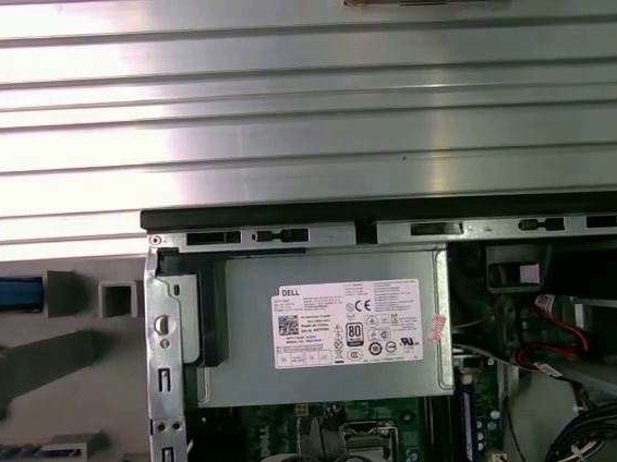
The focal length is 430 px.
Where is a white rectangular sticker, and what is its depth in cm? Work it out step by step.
Position in the image: (345, 323)
Edges: (273, 328), (420, 318)
Span in the image = sqrt((420 - 273)^2 + (328 - 318)^2) = 147 px
Actual span: about 7.6 cm
Distance from the camera = focal length * actual span / span in the image = 430 * 7.6 / 147 = 22.2 cm
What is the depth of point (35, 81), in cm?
37.9
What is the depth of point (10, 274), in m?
0.368
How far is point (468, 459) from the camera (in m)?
0.343
